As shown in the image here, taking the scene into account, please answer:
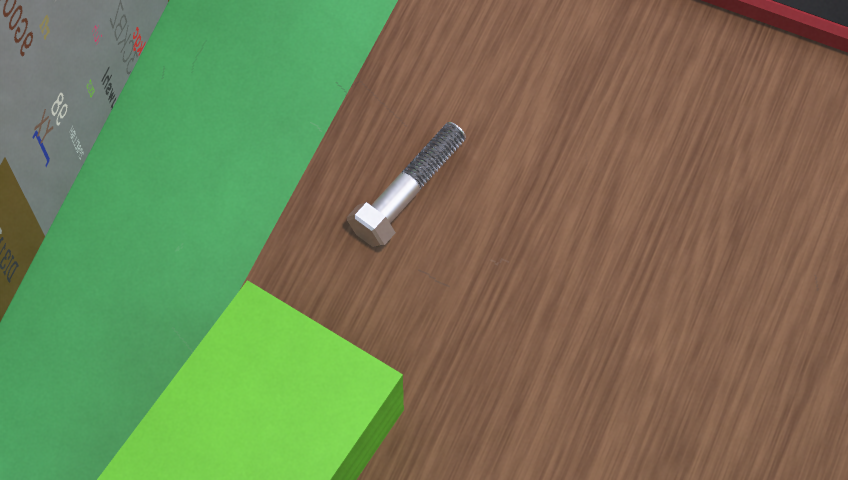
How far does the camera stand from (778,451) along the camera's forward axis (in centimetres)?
32.5

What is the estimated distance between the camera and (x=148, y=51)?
14.43 inches

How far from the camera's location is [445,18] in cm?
37.0

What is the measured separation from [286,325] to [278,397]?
1.5 cm

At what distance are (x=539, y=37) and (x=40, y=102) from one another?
0.12 metres

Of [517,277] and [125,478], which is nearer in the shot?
[125,478]

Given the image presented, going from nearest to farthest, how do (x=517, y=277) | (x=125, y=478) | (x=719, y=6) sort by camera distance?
(x=125, y=478) → (x=517, y=277) → (x=719, y=6)

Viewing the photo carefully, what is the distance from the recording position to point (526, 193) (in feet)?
1.15

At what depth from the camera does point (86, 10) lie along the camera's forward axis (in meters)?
0.33

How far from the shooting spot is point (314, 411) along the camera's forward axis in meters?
0.31

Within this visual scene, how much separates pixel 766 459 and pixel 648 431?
2.5 centimetres

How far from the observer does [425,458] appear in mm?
324

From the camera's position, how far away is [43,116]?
12.73 inches

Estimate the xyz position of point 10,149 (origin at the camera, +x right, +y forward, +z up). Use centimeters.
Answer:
(-8.3, 31.3, 1.8)

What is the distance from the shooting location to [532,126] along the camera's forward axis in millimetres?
358

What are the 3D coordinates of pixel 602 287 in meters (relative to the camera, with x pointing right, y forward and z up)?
(0.039, 0.340, -0.010)

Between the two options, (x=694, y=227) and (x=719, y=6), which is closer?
(x=694, y=227)

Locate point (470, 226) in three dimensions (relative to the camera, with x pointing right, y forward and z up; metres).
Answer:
(0.010, 0.347, 0.003)

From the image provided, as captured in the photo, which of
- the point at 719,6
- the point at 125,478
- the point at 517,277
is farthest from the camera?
the point at 719,6

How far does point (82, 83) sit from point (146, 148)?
2.5 cm

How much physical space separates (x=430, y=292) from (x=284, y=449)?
0.06 meters

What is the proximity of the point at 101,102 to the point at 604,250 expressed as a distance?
0.12 meters
